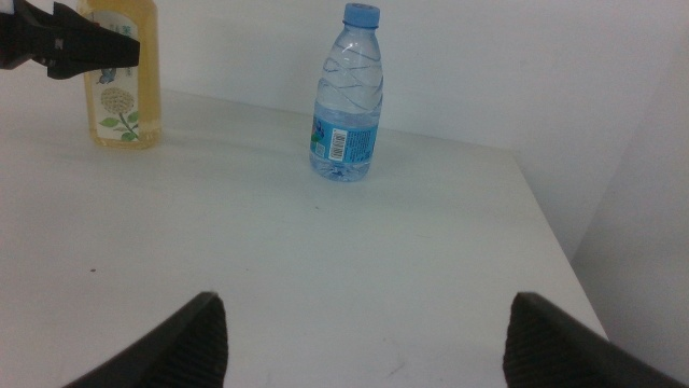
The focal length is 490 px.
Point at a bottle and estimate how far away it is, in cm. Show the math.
Pixel: (348, 104)
Opposite edges: (317, 86), (381, 98)
Size in pixels = √((381 − 317)² + (98 − 86)²) = 65 px
Real size ≈ 6.1 cm
Depth = focal length × real size ÷ size in pixels = 490 × 6.1 ÷ 65 = 46.0 cm
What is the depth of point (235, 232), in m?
0.40
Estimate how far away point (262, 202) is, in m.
0.44
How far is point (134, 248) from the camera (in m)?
0.36
